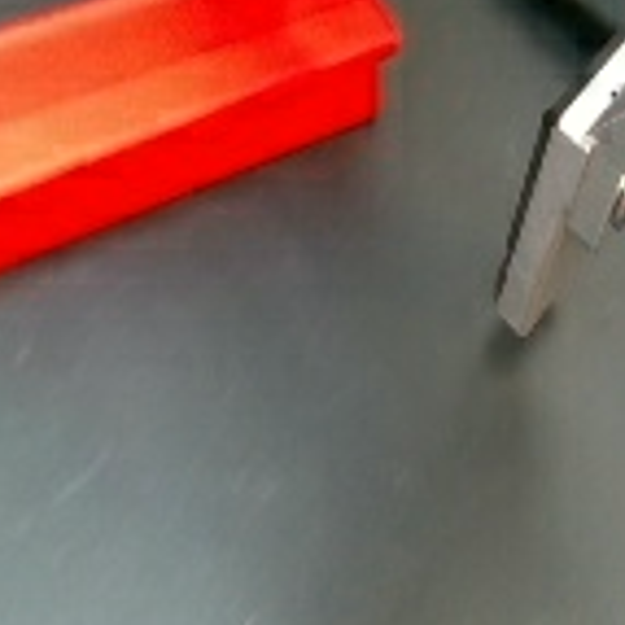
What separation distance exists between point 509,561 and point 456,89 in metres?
0.09

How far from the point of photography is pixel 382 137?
0.524ft

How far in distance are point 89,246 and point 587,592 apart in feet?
0.35

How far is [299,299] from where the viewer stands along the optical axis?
13.8cm

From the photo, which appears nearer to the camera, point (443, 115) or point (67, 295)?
point (67, 295)

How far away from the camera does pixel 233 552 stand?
11.5 cm

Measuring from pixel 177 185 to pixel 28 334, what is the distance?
0.124 feet

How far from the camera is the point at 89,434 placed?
0.12 m

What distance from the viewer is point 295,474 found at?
4.78 inches

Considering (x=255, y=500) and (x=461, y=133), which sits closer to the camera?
(x=255, y=500)

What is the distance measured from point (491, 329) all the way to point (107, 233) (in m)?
0.08

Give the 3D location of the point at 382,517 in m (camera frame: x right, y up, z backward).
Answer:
(0.012, -0.026, -0.118)

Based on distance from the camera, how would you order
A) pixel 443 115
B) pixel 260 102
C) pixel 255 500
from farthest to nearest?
pixel 443 115
pixel 260 102
pixel 255 500

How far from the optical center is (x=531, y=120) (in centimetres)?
16.3

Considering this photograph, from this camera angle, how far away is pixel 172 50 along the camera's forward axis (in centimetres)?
14.0

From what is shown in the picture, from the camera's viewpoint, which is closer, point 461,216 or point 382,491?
point 382,491

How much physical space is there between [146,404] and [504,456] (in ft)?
0.21

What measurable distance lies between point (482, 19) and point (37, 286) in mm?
123

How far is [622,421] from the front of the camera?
12.7 centimetres

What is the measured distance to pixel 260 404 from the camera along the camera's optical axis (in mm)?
128

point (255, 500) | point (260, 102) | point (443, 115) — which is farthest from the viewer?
point (443, 115)

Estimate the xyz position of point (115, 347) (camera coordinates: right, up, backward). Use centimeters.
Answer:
(-3.8, -0.5, -13.2)

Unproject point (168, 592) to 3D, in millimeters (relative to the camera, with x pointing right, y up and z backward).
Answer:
(-23, -34, -112)
